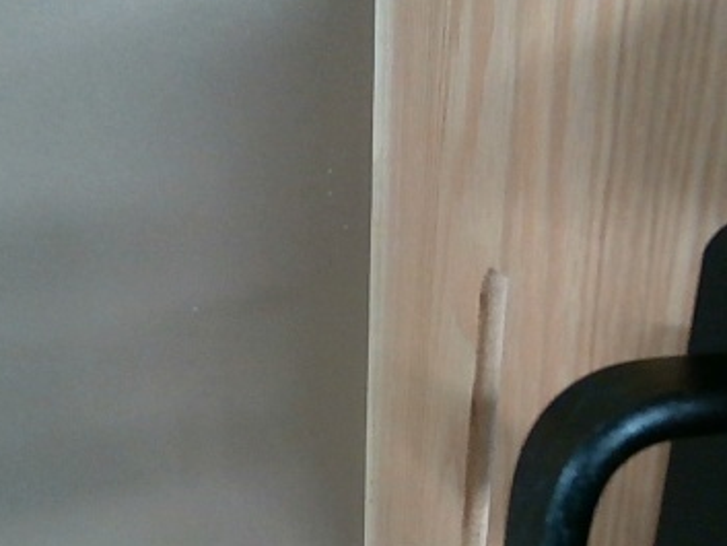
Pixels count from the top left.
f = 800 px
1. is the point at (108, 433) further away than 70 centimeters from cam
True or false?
false
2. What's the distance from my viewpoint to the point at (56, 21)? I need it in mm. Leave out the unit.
323
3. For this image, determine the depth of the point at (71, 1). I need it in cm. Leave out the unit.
32.3
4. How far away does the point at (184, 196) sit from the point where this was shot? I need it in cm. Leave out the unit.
34.8
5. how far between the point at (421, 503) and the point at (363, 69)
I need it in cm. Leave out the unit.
18.4
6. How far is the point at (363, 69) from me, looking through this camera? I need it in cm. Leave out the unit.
35.3
